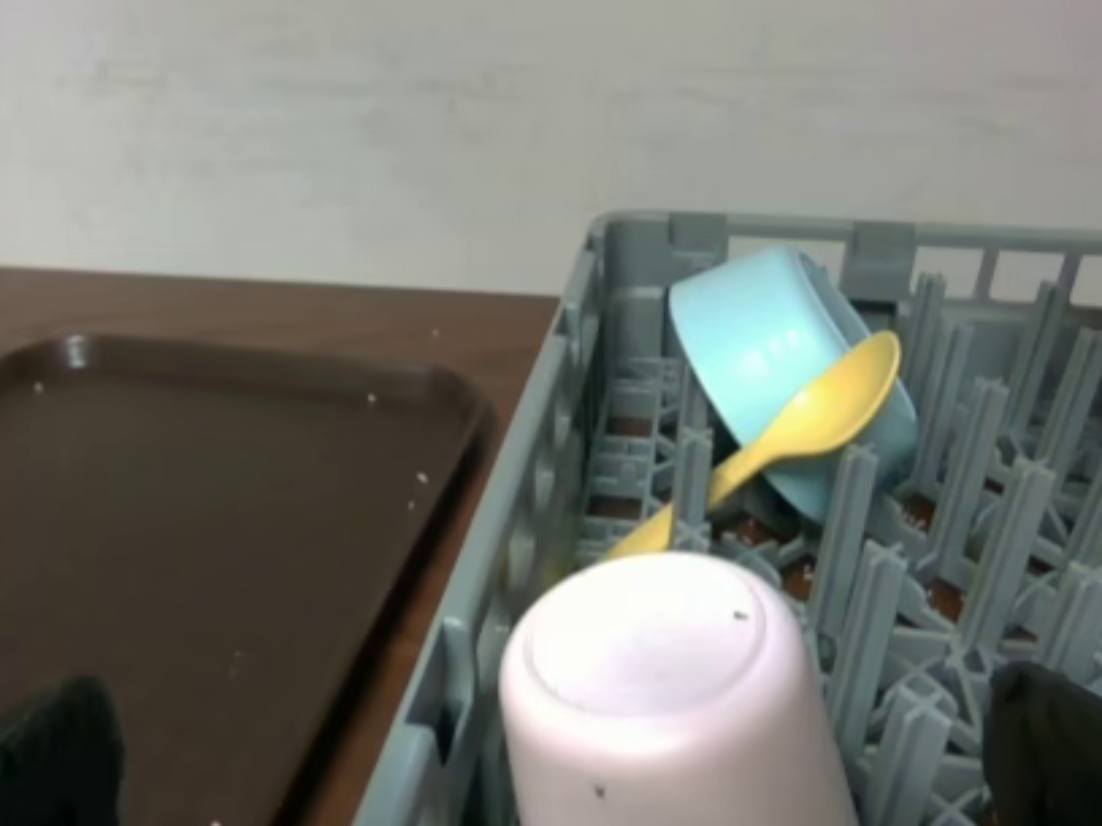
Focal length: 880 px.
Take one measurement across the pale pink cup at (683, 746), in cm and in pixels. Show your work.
Real size: about 5.6 cm
Edge pixels: (512, 774), (828, 723)
Size in the image = sqrt((828 - 512)^2 + (774 - 723)^2) = 320 px
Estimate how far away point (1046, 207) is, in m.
0.548
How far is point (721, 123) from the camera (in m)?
0.555
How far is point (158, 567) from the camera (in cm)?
37.4
